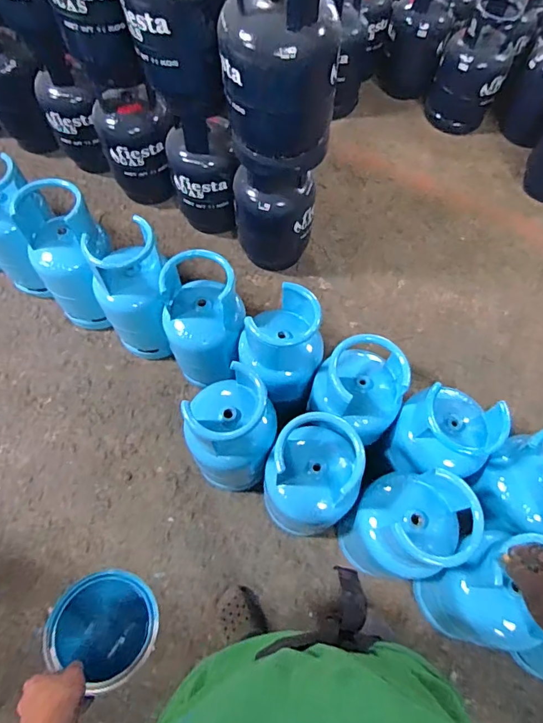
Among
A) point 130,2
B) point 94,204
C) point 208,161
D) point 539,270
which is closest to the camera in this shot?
point 130,2

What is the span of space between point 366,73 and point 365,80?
0.036 meters

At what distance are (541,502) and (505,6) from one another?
207.3cm

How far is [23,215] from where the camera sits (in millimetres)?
1364

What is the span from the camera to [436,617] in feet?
4.145

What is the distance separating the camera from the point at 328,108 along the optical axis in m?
1.233

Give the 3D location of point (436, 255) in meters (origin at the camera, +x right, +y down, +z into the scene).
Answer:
(0.722, -0.465, 1.892)

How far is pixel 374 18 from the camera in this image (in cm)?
212.1

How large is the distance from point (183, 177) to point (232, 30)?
0.646 metres

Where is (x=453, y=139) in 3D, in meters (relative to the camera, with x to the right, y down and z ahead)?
(0.936, -1.143, 2.208)

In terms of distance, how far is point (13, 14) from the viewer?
1.501 m

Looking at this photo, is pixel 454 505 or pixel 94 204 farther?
pixel 94 204

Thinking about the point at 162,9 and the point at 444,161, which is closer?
the point at 162,9

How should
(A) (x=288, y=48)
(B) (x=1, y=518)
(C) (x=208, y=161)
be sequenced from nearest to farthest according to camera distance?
(A) (x=288, y=48) → (B) (x=1, y=518) → (C) (x=208, y=161)

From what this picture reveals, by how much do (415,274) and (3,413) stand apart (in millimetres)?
1675

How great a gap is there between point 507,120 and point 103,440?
2.376 m

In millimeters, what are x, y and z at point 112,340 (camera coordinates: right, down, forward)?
(-596, -82, 1688)

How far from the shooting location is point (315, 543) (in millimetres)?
1420

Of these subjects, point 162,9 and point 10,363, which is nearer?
point 162,9

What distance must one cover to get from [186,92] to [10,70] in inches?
35.82

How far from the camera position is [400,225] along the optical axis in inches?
77.73

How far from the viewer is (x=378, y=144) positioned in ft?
7.297

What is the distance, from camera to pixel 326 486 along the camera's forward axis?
1124mm
